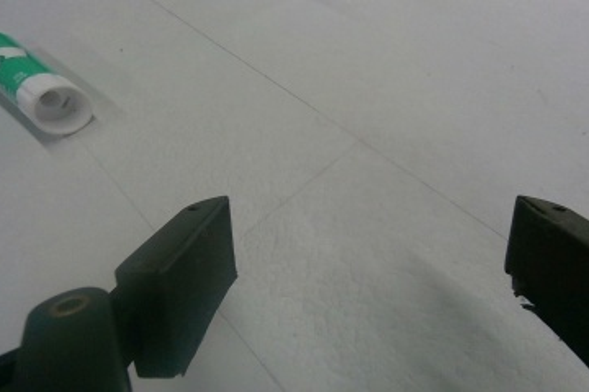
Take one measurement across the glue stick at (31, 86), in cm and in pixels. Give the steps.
Physical size ≈ 2.3 cm
Edges: (15, 105), (48, 67)
Size in the image = √((48 − 15)² + (105 − 67)²) = 50 px
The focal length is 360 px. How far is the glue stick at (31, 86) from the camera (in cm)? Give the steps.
Depth = focal length × physical size ÷ size in the image = 360 × 2.3 ÷ 50 = 16.6 cm
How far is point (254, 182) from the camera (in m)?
0.16
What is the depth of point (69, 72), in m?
0.20
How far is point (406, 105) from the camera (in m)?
0.18
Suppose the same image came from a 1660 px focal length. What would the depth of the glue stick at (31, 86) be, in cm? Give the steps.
Depth = focal length × physical size ÷ size in the image = 1660 × 2.3 ÷ 50 = 76.4 cm
